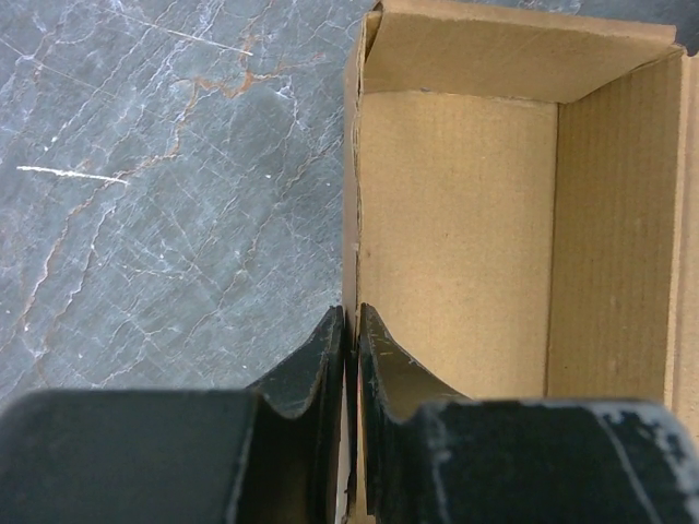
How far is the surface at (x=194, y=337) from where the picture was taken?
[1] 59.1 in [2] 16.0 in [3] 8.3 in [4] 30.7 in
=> [3]
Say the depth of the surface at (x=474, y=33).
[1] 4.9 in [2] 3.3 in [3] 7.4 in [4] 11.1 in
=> [1]
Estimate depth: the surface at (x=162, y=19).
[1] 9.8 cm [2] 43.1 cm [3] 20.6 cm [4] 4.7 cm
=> [3]
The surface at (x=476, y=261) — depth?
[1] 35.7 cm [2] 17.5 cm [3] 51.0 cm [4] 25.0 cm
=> [2]
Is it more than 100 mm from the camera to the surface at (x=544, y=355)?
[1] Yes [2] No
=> [1]
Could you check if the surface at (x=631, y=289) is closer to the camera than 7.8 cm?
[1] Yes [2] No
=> [2]
